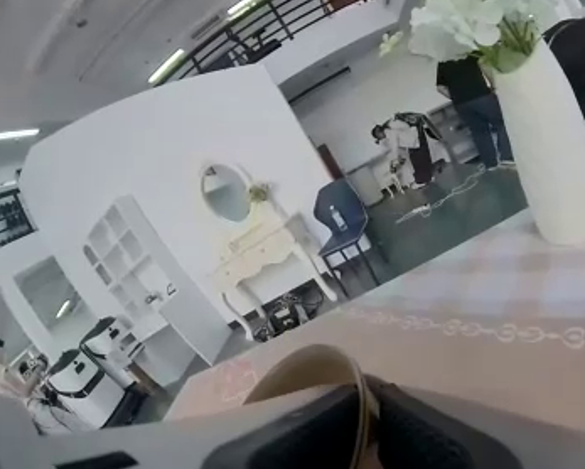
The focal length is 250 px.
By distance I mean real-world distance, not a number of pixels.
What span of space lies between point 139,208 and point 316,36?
302.1cm

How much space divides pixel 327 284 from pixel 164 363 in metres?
2.14

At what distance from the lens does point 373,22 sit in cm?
280.7

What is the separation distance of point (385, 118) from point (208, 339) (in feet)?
13.44

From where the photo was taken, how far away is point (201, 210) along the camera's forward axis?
8.422ft

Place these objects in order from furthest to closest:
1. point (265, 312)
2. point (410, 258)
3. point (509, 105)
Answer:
point (265, 312)
point (410, 258)
point (509, 105)

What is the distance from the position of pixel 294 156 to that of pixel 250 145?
0.40 m

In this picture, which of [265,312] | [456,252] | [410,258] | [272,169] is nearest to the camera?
[456,252]

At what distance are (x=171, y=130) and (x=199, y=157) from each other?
0.40 metres

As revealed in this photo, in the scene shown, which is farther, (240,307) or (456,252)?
(240,307)

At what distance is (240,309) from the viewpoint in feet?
8.86

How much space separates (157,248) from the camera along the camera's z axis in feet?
8.99

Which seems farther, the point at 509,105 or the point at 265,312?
the point at 265,312

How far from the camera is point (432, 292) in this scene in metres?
0.24

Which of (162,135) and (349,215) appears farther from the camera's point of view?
(162,135)

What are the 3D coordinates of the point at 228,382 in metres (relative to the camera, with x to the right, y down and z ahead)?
(-0.102, 0.208, 0.344)

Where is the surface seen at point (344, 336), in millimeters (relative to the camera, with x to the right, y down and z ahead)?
(56, 118, 274)

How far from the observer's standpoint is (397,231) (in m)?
2.57

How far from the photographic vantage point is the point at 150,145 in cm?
248.6

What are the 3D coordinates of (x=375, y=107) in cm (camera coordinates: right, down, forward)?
(127.2, -217.3, 392.0)

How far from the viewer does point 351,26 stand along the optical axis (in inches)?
114.13

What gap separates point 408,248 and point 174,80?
440.0 cm

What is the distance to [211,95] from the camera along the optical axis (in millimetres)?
2244
